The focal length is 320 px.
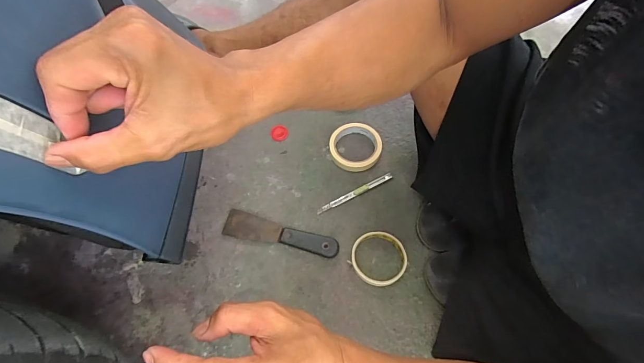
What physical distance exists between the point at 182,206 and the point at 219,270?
197 millimetres

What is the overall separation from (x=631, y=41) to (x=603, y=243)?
0.143 metres

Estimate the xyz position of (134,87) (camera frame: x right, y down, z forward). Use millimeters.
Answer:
(-103, -51, 174)

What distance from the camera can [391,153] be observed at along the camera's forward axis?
0.615 metres

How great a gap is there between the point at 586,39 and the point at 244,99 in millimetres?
255

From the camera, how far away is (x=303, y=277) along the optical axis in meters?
0.520

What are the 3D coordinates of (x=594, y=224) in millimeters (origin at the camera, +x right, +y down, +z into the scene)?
(214, 34, 261)

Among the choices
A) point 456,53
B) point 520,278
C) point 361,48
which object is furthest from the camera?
point 520,278

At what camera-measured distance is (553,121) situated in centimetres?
28.7

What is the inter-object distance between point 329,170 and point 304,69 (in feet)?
1.209

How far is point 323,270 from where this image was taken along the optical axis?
1.716 feet

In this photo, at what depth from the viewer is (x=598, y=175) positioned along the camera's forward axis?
0.843 ft

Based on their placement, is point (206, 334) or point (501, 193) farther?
point (501, 193)

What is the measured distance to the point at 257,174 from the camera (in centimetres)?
60.1

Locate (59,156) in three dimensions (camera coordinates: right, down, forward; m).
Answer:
(-0.150, -0.014, 0.182)

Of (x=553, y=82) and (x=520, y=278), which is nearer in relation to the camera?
(x=553, y=82)

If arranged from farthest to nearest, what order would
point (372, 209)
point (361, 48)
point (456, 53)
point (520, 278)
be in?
point (372, 209)
point (520, 278)
point (456, 53)
point (361, 48)

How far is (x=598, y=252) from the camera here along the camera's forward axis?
25.6 centimetres

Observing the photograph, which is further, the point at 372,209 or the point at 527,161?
the point at 372,209

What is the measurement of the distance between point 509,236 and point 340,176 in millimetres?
289

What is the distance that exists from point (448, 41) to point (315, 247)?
351 mm

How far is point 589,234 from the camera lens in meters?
0.264

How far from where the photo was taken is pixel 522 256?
0.377 meters
